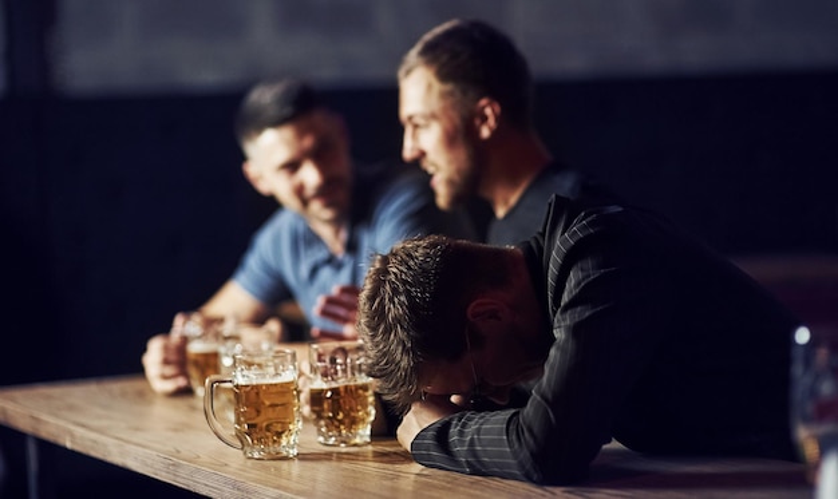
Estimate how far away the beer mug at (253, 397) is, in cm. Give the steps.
Opposite edges: (253, 350), (253, 459)
Real size ≈ 14.1 cm
Apparent size = 459 − 350 = 109 px
Focal length ≈ 1830 px
Depth = focal length × real size ÷ apparent size = 1830 × 14.1 ÷ 109 = 236.7 cm
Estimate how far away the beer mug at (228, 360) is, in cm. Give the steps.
Opposite edges: (251, 327), (224, 426)
Real size ≈ 16.2 cm
Apparent size = √((251 − 224)² + (426 − 327)²) = 103 px
Depth = focal length × real size ÷ apparent size = 1830 × 16.2 ÷ 103 = 287.8 cm
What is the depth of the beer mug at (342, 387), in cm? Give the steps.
Opposite edges: (339, 342), (343, 446)
Real size ≈ 13.9 cm
Apparent size = √((343 − 339)² + (446 − 342)²) = 104 px
Depth = focal length × real size ÷ apparent size = 1830 × 13.9 ÷ 104 = 244.6 cm
